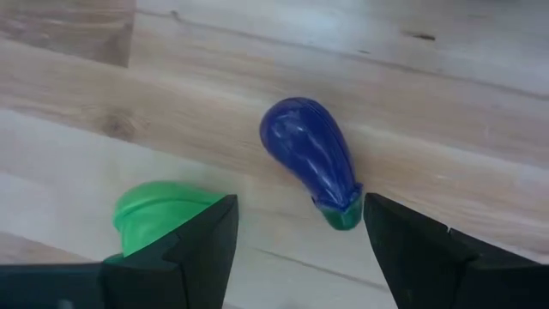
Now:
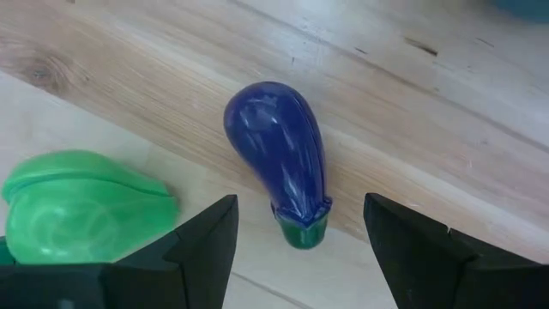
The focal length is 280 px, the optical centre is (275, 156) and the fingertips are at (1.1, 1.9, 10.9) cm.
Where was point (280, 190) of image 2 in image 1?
[317, 184]
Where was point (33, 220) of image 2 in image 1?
[138, 239]
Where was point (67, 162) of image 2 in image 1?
[148, 192]
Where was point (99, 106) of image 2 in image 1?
[160, 143]
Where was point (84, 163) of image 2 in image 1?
[160, 190]
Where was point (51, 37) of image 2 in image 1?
[115, 96]
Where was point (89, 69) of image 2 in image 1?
[147, 115]
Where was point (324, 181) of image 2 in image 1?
[352, 170]
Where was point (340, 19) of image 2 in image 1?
[340, 29]
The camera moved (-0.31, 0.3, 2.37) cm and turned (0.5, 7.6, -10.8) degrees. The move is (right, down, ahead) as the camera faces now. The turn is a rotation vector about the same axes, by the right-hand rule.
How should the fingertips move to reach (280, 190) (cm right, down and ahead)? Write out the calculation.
Same point in image 1: (317, 184)
Lens distortion: small
Without the rotation = (317, 184) rotated by (-0.5, -7.6, 10.8) degrees = (274, 190)
Parallax in x = 274 - 280 = -6 px, too small to triangulate
Depth by eye ≈ 10.9 cm
Right of the camera = (x - centre x) × depth / focal length = (280 - 275) × 10.9 / 280 = 0.2 cm
Down from the camera = (y - centre y) × depth / focal length = (190 - 156) × 10.9 / 280 = 1.3 cm
From the fingertips = (right, down, depth) - fingertips = (0.2, 1.3, 10.9) - (1.1, 1.9, 10.9) = (-0.9, -0.6, 0.0) cm
Between the fingers? yes
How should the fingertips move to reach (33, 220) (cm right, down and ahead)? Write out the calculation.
Same point in image 1: (138, 239)
Lens distortion: small
Without the rotation = (138, 239) rotated by (-0.5, -7.6, 10.8) degrees = (73, 215)
Parallax in x = 73 - 33 = 40 px
Pixels from centre = 73 - 275 = -202 px
Depth = (focal length × move right - pixels from centre × move ahead) / parallax = (280 × (-0.31) - (-202) × 2.37) / 40 = (-86.8 - (-478.74)) / 40 = 391.94 / 40 = 9.8 cm
Right of the camera = (x - centre x) × depth / focal length = (33 - 275) × 9.8 / 280 = -8.5 cm
Down from the camera = (y - centre y) × depth / focal length = (220 - 156) × 9.8 / 280 = 2.2 cm
From the fingertips = (right, down, depth) - fingertips = (-8.5, 2.2, 9.8) - (1.1, 1.9, 10.9) = (-9.6, 0.3, -1.1) cm
Between the fingers? no
